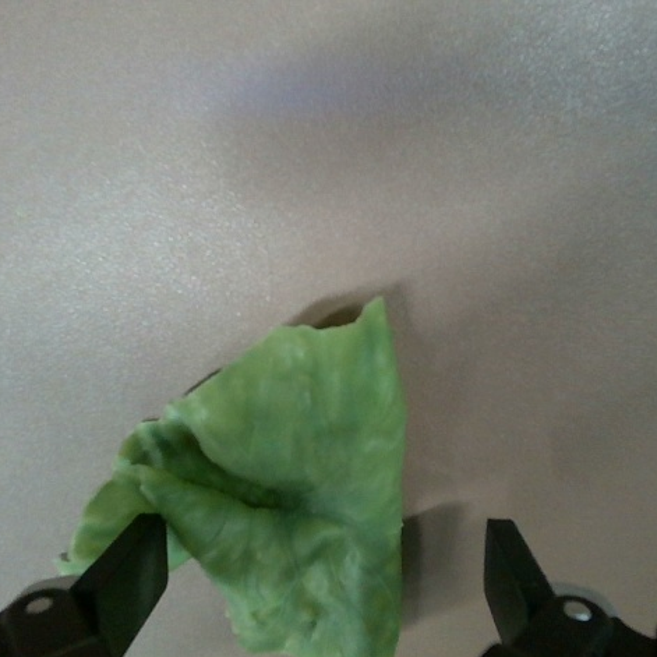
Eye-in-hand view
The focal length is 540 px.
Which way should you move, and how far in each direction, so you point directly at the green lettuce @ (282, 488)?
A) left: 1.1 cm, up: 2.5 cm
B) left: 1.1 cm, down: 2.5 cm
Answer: A
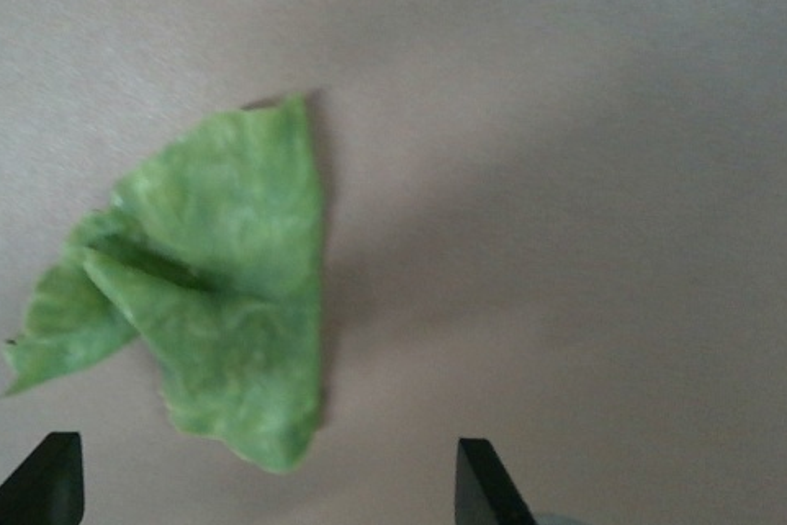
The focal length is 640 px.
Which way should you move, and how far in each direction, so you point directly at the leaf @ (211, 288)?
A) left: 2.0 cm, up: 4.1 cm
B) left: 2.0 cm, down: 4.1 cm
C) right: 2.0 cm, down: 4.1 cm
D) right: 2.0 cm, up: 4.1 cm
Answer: A
